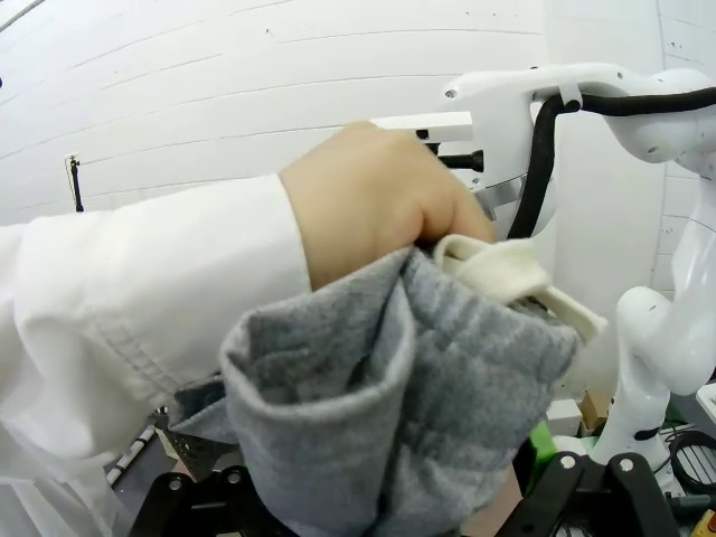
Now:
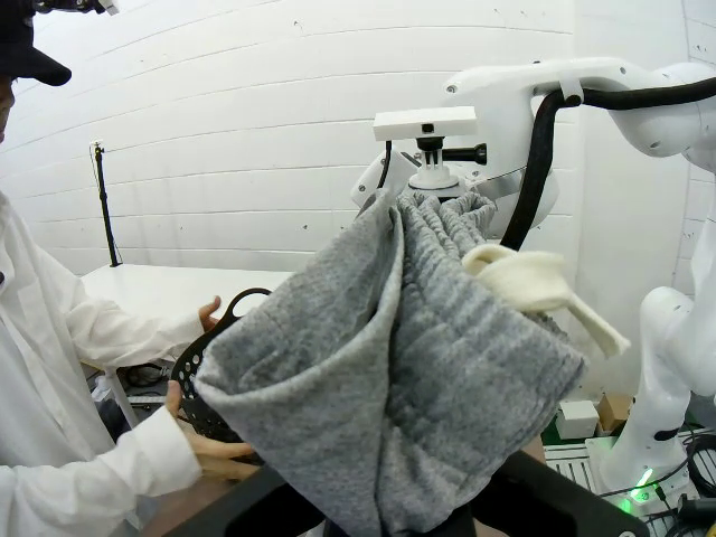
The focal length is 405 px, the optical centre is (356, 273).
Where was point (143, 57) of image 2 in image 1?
[118, 68]
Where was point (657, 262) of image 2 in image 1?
[635, 260]
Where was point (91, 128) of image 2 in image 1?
[67, 140]
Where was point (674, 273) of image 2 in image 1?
[652, 270]
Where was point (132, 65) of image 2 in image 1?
[107, 76]
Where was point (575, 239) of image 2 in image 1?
[552, 240]
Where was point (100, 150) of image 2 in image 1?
[75, 163]
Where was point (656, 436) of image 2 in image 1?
[636, 436]
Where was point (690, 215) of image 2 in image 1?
[668, 212]
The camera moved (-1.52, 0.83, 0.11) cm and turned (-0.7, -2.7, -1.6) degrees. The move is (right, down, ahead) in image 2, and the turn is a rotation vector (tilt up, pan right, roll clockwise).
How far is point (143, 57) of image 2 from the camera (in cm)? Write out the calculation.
Match in image 1: (118, 68)
Lens distortion: too large to triangulate
Estimated depth ≈ 164.6 cm
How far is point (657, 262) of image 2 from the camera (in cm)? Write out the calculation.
Match in image 1: (635, 260)
Lens distortion: too large to triangulate
Estimated depth ≈ 147.4 cm
